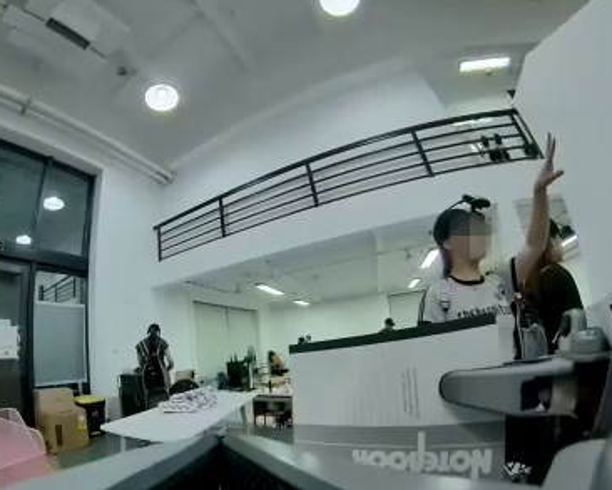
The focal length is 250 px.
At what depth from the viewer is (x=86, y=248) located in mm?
3187

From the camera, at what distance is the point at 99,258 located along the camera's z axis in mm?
3108

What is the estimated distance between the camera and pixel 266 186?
13.511 feet

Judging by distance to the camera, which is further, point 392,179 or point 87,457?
point 392,179

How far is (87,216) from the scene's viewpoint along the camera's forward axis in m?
3.401

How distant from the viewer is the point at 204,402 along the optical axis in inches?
50.04

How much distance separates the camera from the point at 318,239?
11.329 ft

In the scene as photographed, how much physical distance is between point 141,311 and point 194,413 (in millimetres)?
3329

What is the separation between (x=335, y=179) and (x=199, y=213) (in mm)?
2374

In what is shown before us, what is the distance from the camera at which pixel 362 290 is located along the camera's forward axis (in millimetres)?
7033

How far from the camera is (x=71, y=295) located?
266.0 cm

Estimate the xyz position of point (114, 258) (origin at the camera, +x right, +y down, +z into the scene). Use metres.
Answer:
(-3.098, 0.063, 3.395)

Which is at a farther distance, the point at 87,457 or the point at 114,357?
the point at 114,357

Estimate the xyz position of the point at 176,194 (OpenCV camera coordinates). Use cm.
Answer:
(-252.8, -114.0, 476.7)

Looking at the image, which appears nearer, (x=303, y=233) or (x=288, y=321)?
(x=303, y=233)

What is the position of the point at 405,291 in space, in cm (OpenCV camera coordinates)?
(299.1, 127.0, 771.3)

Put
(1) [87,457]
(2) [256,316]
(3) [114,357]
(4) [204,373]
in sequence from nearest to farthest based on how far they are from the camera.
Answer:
(1) [87,457] < (3) [114,357] < (4) [204,373] < (2) [256,316]

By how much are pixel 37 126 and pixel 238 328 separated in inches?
253.96

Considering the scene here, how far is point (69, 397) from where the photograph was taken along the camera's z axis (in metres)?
1.717

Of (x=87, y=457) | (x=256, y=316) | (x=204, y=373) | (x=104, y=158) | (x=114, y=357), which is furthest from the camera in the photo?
(x=256, y=316)

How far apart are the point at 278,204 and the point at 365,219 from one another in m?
1.300

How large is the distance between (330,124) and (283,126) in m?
0.820

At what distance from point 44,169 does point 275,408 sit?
17.471 feet
